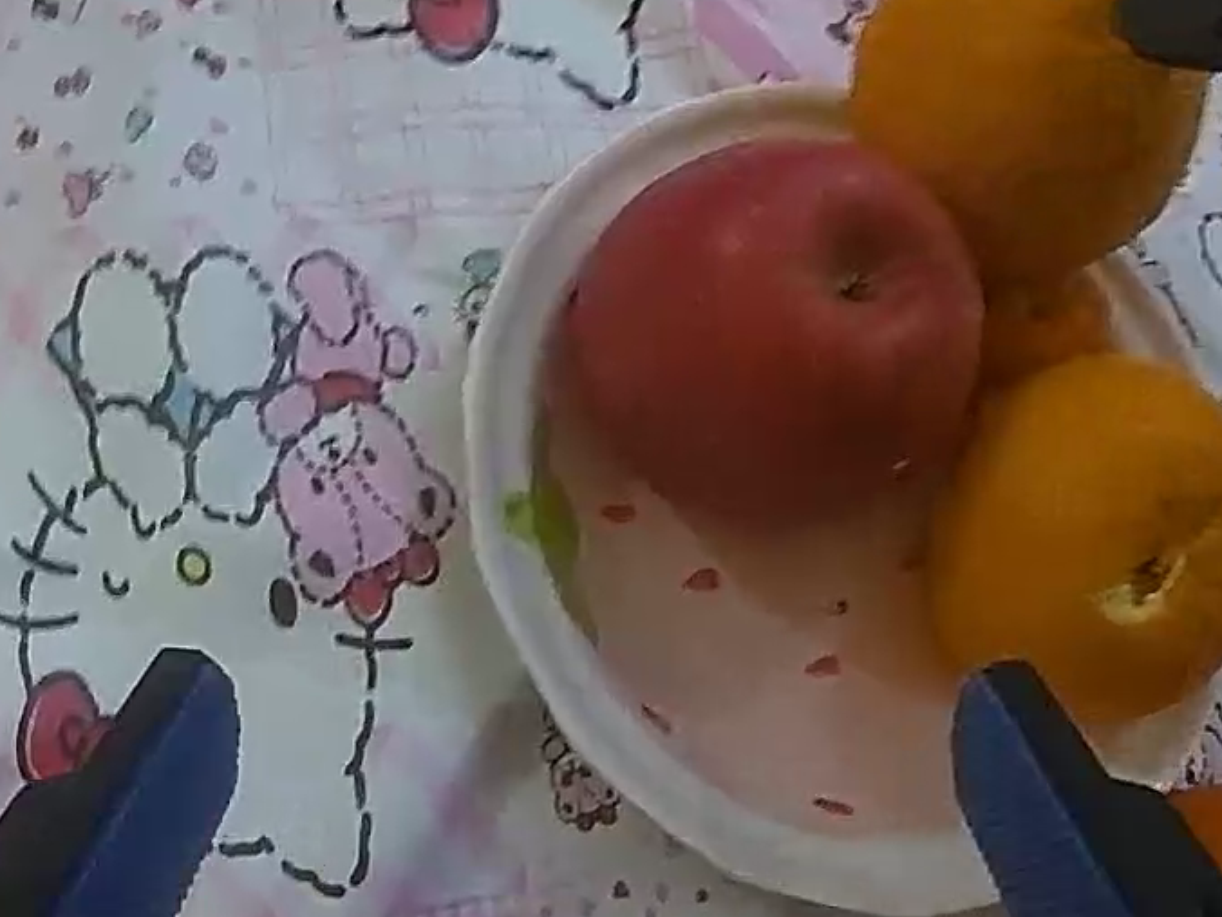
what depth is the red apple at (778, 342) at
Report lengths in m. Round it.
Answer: 0.20 meters.
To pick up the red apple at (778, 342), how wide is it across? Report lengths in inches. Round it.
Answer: 3 inches.
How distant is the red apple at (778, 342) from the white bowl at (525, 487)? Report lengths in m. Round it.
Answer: 0.06 meters.
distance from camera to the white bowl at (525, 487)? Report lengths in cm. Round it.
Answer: 23 centimeters.
